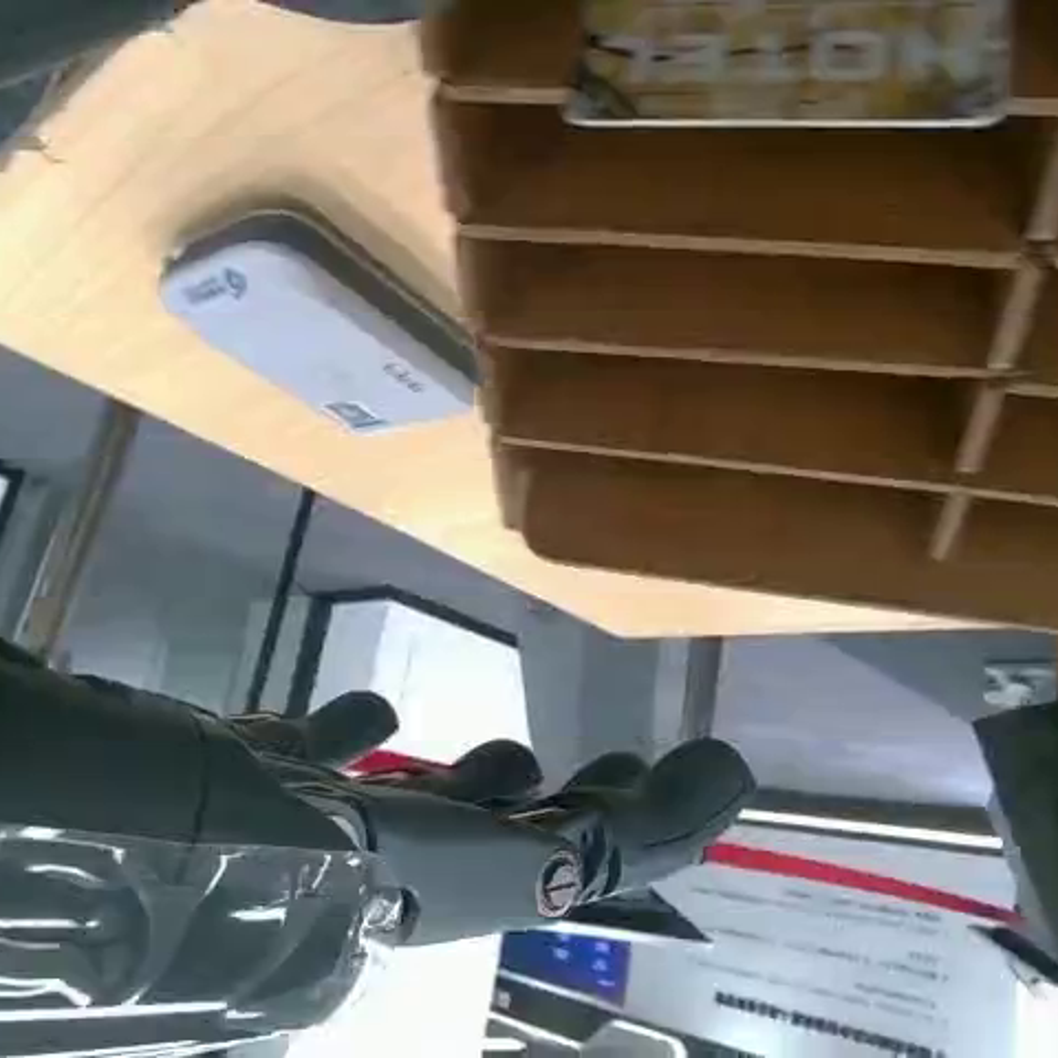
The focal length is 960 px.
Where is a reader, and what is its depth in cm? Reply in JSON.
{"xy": [311, 331], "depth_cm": 38.2}
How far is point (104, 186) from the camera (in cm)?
36.4
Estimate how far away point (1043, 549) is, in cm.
21.3
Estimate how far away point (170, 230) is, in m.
0.385
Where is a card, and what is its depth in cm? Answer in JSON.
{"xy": [790, 54], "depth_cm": 14.5}
